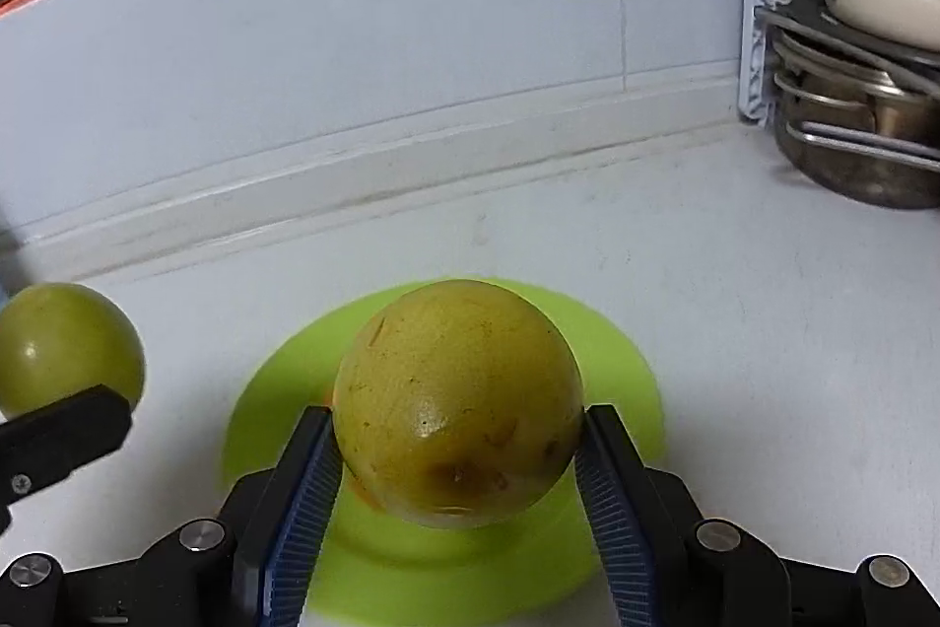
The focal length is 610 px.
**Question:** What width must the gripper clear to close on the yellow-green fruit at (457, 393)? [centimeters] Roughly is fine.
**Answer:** ~5 cm.

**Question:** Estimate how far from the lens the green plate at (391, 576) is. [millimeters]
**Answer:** ~230 mm.

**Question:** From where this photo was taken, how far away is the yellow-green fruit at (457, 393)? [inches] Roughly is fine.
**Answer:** ~4 in.

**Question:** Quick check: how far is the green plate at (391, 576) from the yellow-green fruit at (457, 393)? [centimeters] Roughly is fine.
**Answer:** ~18 cm.

